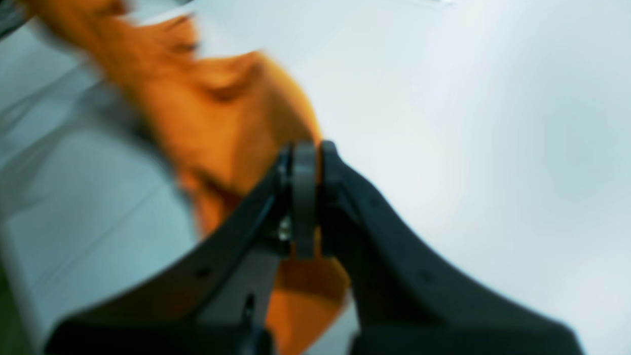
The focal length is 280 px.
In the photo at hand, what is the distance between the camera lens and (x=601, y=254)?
220 mm

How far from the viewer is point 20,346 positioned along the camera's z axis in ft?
0.879

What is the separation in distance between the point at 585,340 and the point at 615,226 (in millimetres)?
97

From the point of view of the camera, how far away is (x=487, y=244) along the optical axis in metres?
0.238

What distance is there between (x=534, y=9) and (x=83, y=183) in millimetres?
606

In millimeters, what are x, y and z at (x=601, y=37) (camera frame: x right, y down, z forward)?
(323, -158, 310)

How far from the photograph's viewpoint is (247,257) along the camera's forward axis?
2.61 inches

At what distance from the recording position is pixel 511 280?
8.82 inches

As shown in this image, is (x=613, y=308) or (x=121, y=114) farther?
(x=121, y=114)

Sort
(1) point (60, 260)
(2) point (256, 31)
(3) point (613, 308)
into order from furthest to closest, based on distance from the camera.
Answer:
(2) point (256, 31), (1) point (60, 260), (3) point (613, 308)

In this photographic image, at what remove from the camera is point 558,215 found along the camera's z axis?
238 mm

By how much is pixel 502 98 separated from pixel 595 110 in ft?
0.274

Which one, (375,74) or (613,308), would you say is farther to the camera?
(375,74)

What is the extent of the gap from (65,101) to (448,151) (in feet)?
1.802

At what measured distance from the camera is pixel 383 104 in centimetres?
31.9

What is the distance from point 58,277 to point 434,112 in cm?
44.7

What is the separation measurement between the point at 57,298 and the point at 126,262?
0.082 m

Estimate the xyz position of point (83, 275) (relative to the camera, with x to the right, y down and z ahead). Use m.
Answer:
(-0.248, 0.104, 0.292)

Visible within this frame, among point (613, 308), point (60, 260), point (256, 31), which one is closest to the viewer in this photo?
point (613, 308)

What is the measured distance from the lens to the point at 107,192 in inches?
13.11

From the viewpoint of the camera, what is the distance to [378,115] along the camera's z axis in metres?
0.314

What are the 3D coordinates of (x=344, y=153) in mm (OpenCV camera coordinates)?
(31, -25, 300)
